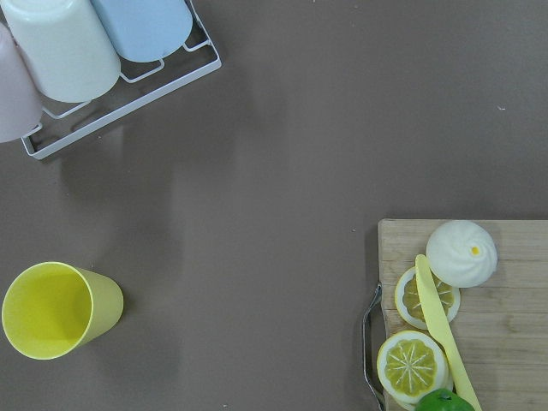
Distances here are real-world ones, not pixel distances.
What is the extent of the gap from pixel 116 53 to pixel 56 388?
321 mm

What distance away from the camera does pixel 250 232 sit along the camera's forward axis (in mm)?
402

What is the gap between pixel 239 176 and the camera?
16.29 inches

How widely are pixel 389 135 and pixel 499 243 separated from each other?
148 millimetres

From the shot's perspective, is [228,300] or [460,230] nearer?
[460,230]

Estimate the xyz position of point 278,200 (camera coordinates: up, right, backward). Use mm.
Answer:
(7, 4, -407)

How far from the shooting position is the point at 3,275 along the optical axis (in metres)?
0.407

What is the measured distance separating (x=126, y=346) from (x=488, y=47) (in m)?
0.485

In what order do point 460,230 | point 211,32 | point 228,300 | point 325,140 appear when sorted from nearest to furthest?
point 460,230 < point 228,300 < point 325,140 < point 211,32

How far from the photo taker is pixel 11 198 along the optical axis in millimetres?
422

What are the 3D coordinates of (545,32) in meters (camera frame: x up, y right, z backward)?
(0.190, 0.292, -0.426)

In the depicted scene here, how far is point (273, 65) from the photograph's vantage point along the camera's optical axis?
1.427 ft

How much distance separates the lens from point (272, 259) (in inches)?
15.58

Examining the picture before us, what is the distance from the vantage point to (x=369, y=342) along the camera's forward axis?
377 mm

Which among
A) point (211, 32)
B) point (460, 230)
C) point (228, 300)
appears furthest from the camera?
point (211, 32)

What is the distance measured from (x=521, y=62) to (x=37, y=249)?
1.785 ft

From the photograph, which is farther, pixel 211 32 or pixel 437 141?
pixel 211 32

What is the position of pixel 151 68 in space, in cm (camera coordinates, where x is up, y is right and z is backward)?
(15.4, -13.5, -43.9)

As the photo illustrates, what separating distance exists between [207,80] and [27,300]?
0.276 metres

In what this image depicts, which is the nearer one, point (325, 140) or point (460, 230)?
point (460, 230)

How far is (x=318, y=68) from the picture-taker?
43.2cm

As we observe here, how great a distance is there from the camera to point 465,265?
33.4 cm

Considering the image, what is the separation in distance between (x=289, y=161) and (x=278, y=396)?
0.229 metres
